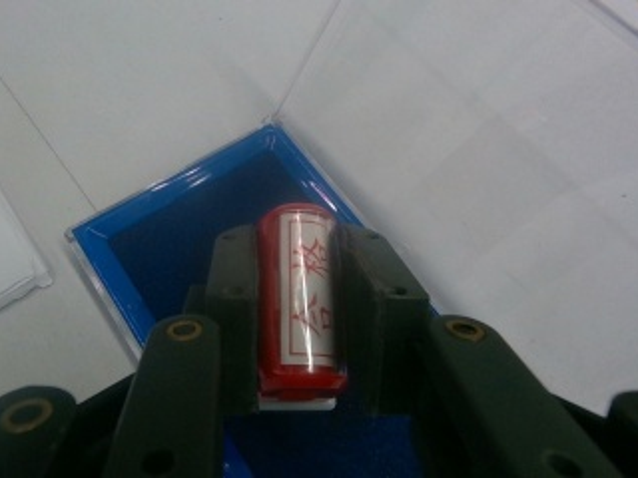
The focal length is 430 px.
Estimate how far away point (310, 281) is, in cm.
9.7
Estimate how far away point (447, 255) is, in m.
0.164
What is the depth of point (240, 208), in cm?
14.8
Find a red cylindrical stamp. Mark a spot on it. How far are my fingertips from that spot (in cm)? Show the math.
Where the fingertips would meet: at (292, 271), depth ≈ 11.2 cm
Red cylindrical stamp: at (302, 375), depth ≈ 8.9 cm
Forward = object depth - fingertip depth = 8.9 - 11.2 = -2.3 cm
Right of the fingertips ≈ 0.0 cm
Down from the fingertips ≈ 2.0 cm
Distance = sqrt(forward^2 + right^2 + down^2) = sqrt((-2.3)^2 + 0.0^2 + 2.0^2) = 3.0 cm
